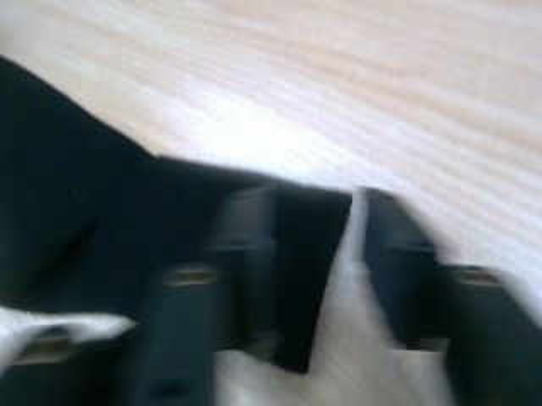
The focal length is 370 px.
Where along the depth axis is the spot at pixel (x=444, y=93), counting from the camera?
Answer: about 18.3 cm
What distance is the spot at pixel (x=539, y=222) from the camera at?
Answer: about 14.5 cm
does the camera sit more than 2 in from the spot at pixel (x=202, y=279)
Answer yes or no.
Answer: yes
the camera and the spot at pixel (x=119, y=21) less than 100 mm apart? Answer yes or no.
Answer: no
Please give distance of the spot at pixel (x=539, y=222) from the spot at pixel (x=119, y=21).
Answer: about 26.8 cm
